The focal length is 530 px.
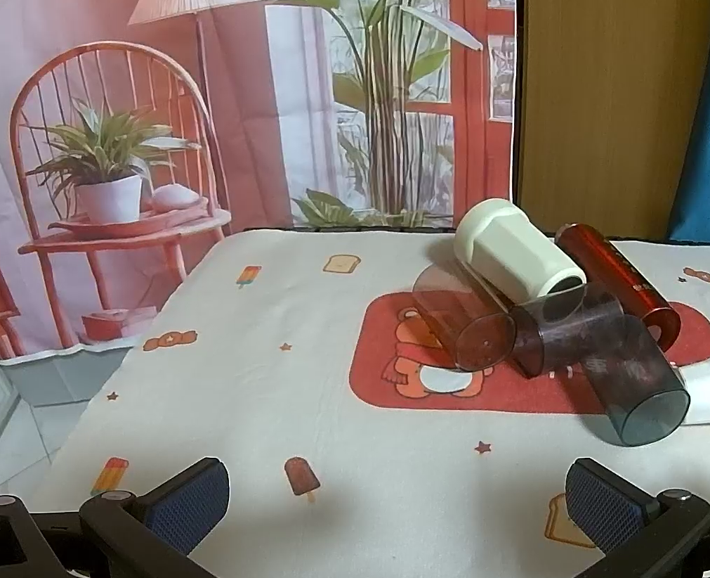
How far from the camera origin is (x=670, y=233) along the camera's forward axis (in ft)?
2.16

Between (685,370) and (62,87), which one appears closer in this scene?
(685,370)

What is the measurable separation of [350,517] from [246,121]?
26.33 inches

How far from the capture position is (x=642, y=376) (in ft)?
1.18

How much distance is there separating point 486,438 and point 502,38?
2.104 feet

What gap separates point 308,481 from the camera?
0.37m

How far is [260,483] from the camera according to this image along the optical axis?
374 millimetres

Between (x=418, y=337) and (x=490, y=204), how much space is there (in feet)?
0.55

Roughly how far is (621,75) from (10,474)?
1456 mm

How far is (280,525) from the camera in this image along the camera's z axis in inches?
13.40

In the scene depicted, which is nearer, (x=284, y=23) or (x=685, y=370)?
(x=685, y=370)

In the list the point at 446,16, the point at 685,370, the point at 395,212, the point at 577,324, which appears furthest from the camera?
the point at 395,212

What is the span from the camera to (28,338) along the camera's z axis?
40.11 inches

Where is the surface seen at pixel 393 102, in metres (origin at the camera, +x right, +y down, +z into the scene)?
(0.058, -0.300, 0.804)

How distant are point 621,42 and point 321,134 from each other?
1.597 ft

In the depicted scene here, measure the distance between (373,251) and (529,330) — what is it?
0.28 m

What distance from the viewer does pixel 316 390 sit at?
0.46m

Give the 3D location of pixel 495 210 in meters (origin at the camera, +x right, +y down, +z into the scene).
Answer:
(0.149, -0.085, 0.544)

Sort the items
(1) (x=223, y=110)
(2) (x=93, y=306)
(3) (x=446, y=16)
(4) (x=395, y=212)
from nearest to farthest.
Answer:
(3) (x=446, y=16)
(1) (x=223, y=110)
(4) (x=395, y=212)
(2) (x=93, y=306)

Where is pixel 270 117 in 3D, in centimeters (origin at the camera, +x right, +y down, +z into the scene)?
(-13.9, -28.0, 82.0)

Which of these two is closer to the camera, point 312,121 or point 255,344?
point 255,344

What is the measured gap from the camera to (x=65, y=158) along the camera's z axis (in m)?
0.82

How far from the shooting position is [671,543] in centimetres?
6.7
